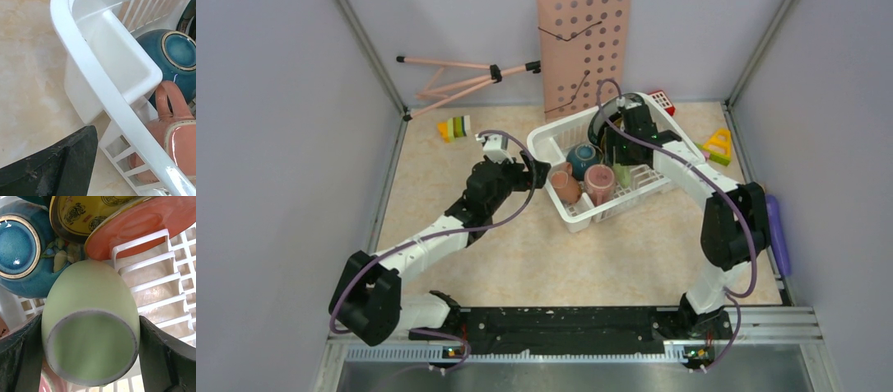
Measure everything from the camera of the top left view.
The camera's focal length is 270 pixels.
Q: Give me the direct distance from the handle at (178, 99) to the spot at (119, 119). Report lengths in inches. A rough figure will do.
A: 3
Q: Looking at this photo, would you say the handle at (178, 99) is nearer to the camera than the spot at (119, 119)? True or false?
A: False.
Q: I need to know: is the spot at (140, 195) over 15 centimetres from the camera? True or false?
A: True.
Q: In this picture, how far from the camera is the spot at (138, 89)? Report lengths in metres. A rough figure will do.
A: 0.26
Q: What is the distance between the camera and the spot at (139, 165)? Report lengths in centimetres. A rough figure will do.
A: 25
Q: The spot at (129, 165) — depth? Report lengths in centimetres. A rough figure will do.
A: 28
